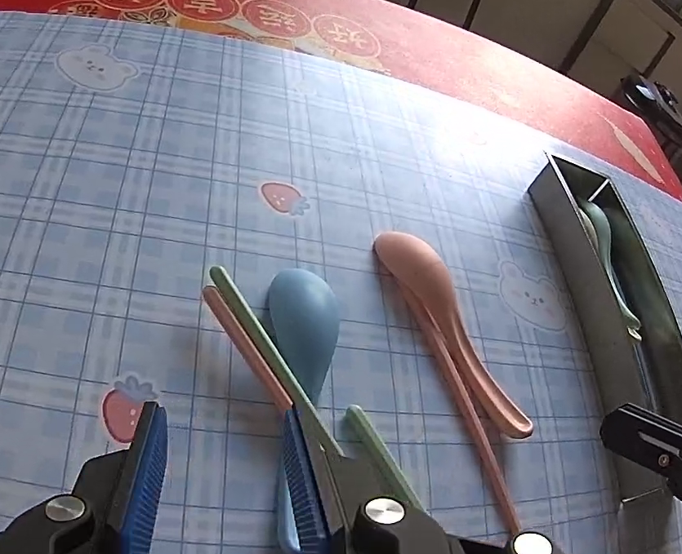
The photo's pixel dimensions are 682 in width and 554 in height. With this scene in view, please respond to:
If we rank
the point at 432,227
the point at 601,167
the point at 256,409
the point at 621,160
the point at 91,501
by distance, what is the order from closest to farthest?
the point at 91,501 → the point at 256,409 → the point at 432,227 → the point at 601,167 → the point at 621,160

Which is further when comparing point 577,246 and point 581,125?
point 581,125

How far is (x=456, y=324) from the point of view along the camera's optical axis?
0.927 feet

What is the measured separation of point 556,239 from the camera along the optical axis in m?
0.384

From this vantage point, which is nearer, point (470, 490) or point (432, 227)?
point (470, 490)

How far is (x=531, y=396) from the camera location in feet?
0.958

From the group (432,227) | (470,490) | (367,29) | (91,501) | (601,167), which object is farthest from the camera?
(601,167)

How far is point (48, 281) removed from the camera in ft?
0.693

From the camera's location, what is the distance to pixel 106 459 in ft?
0.278

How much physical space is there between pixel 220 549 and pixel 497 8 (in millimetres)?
1516

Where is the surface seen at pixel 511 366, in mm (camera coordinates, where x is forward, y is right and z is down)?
(299, 109, 54)

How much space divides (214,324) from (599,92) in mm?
1795

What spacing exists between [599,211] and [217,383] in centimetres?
36.6

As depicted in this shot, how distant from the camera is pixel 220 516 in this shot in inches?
7.35

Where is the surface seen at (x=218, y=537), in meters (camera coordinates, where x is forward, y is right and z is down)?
(0.182, -0.045, 0.107)

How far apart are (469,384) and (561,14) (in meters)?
1.488

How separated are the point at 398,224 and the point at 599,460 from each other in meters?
0.209

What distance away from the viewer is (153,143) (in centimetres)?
28.7

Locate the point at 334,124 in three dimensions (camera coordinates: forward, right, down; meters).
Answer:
(0.366, -0.002, -0.114)

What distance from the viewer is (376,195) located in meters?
0.335

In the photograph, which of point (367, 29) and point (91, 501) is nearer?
point (91, 501)

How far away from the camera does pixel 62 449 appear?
17.4 cm

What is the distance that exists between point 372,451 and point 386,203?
16.9 cm
